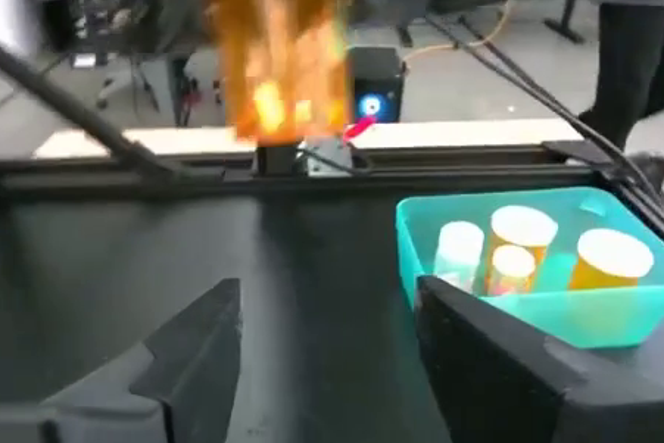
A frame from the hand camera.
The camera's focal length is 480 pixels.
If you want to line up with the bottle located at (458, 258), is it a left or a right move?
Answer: Pretty sure it's right.
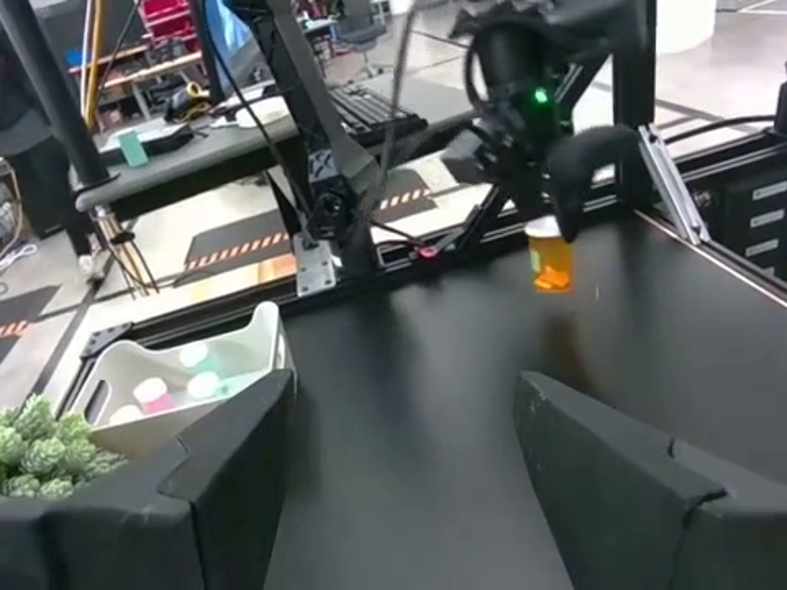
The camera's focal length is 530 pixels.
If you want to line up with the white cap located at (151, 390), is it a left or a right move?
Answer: Pretty sure it's left.
